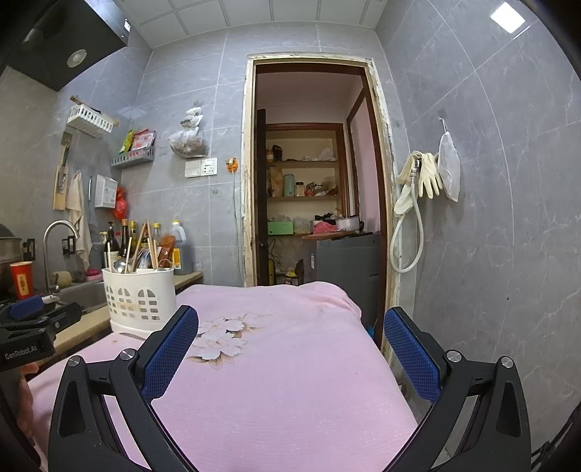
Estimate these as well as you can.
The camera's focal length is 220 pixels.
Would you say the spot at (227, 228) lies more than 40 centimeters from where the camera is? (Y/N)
Y
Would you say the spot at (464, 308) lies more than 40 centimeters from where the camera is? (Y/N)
Y
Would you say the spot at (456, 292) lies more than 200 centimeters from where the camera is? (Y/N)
N
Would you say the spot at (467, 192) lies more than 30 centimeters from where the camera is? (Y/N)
Y
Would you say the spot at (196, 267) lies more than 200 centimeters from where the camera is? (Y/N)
N
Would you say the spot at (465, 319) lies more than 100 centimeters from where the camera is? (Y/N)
N
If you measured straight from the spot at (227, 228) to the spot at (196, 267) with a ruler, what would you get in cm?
About 24.5 centimeters
